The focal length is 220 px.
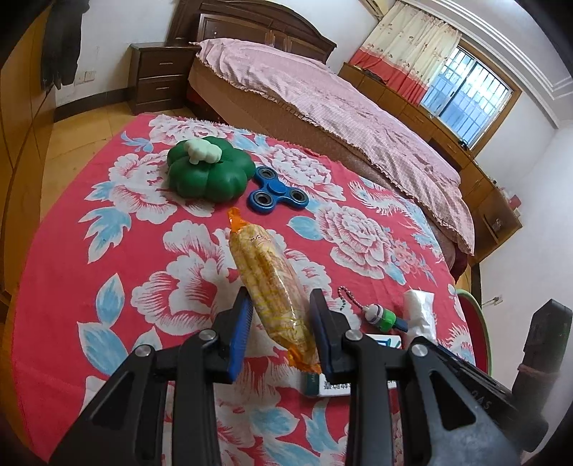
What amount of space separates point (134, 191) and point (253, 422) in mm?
218

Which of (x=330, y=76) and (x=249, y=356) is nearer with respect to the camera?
(x=249, y=356)

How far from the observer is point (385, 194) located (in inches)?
14.77

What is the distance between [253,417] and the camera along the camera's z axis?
10.8 centimetres

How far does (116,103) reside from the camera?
3.621ft

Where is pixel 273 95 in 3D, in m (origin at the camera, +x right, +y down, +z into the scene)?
(-0.048, -0.641, 0.851)

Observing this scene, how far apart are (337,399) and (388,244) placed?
21.2 centimetres

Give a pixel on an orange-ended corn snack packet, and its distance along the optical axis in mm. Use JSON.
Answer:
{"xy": [270, 279], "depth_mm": 106}

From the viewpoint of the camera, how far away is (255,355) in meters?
0.136

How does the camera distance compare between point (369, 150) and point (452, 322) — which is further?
point (369, 150)

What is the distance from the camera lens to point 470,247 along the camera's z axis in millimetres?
609

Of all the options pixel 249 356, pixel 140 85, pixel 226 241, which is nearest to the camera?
pixel 249 356

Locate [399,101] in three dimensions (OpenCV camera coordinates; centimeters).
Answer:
(158.3, -185.9, 228.3)

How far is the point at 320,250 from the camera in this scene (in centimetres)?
22.0

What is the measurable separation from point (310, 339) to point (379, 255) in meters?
0.193

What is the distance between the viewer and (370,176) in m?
0.736

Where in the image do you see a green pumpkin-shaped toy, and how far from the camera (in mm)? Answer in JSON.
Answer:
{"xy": [207, 172], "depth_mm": 187}

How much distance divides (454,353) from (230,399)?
29.2 cm

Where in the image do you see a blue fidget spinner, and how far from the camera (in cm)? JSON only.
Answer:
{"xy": [278, 195], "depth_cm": 23.5}

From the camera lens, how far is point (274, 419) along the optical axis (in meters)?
0.111

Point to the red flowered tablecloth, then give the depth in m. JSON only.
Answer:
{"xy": [107, 222], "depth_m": 0.144}
